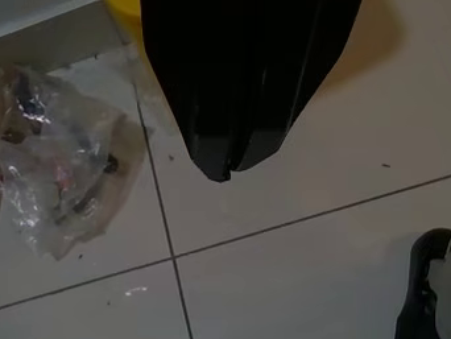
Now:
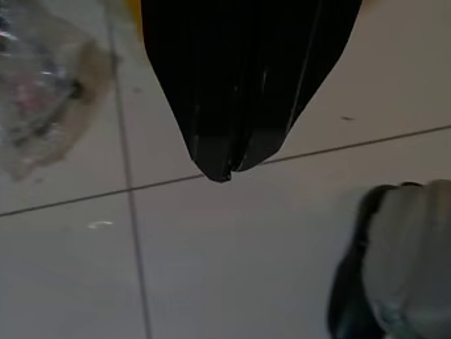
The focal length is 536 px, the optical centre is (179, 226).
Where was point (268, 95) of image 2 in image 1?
on the gripper
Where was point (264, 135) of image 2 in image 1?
on the gripper
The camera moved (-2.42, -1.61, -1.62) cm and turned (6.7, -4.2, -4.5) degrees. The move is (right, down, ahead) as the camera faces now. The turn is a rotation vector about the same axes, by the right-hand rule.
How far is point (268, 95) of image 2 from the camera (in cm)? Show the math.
Match in image 1: it moves with the camera, so can't triangulate
Estimated depth: about 7.7 cm
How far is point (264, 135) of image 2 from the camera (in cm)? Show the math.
Match in image 1: it moves with the camera, so can't triangulate
Estimated depth: about 8.5 cm
